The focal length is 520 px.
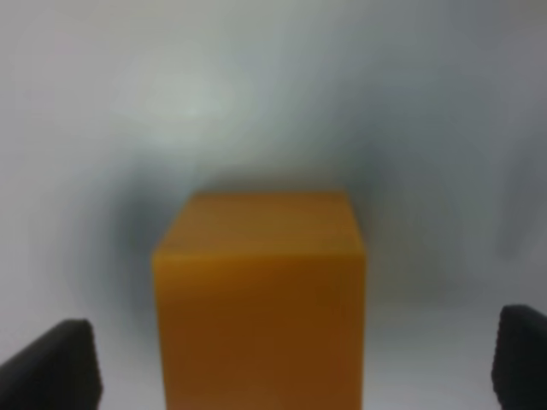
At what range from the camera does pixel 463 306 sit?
157mm

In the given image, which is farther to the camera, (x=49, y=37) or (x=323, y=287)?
(x=49, y=37)

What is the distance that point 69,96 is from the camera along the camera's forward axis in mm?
140

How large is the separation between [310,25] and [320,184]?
43 millimetres

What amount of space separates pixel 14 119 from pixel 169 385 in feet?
0.273

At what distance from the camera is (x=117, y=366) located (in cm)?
16.6

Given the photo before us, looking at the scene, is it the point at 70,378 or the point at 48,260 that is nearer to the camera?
the point at 70,378

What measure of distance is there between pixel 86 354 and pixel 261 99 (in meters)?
0.076

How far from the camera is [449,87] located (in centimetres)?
13.9

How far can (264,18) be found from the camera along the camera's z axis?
0.134m

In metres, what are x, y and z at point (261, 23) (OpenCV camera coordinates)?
(-0.003, -0.047, 0.135)

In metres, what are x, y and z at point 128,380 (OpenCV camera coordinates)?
(-0.047, 0.056, 0.167)

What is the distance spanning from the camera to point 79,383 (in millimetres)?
105

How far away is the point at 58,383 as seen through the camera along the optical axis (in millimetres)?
96

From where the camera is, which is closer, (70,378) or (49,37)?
(70,378)

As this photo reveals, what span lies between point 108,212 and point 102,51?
0.144 feet

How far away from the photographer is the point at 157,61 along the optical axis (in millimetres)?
137

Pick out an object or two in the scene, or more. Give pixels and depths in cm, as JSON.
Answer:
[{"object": "orange cube", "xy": [261, 283], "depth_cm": 11.1}]
